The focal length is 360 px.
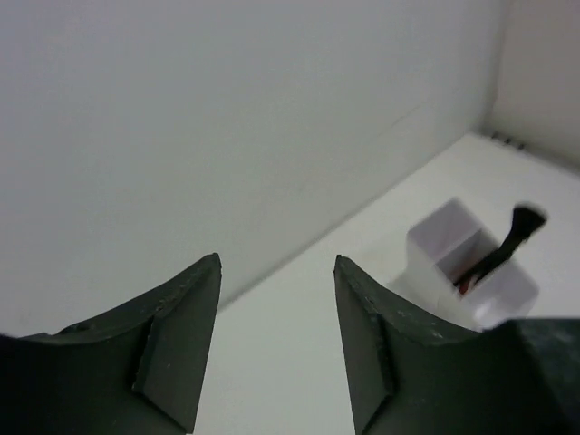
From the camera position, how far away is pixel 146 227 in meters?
0.439

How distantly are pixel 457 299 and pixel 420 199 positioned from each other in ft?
0.996

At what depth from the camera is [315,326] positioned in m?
0.553

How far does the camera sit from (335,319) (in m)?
0.553

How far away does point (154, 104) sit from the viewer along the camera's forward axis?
1.215ft

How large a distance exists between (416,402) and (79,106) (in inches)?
14.84

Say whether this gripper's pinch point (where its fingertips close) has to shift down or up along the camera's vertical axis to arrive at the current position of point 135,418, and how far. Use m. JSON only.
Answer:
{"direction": "down", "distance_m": 0.022}

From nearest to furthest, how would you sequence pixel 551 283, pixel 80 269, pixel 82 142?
pixel 82 142, pixel 80 269, pixel 551 283

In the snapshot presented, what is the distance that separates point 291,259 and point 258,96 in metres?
0.311

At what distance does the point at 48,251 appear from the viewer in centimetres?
38.3

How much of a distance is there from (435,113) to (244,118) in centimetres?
41.7

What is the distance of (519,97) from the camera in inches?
26.25

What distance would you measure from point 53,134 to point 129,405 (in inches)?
13.67

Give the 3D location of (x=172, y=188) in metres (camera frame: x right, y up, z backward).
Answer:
(-0.147, 0.037, -0.432)

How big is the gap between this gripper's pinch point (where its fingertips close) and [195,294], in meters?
0.048

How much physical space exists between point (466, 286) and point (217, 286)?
1.366 ft

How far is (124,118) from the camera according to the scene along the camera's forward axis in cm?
36.0

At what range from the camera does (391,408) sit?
6.8cm

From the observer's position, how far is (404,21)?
51.6cm

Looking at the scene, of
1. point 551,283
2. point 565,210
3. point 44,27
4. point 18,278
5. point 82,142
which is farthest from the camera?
point 565,210

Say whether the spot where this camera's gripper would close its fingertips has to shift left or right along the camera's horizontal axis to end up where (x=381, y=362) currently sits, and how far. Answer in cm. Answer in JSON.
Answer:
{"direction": "right", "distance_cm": 2.4}

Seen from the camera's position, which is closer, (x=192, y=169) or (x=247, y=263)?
(x=192, y=169)

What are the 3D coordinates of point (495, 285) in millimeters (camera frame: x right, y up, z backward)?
(267, -89, -467)

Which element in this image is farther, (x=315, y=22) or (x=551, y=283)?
(x=551, y=283)

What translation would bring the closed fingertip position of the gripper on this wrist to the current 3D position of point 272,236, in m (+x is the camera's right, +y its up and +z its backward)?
(-0.028, -0.011, -0.435)

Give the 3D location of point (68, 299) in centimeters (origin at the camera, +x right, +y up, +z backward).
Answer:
(-27.2, -9.9, -42.5)
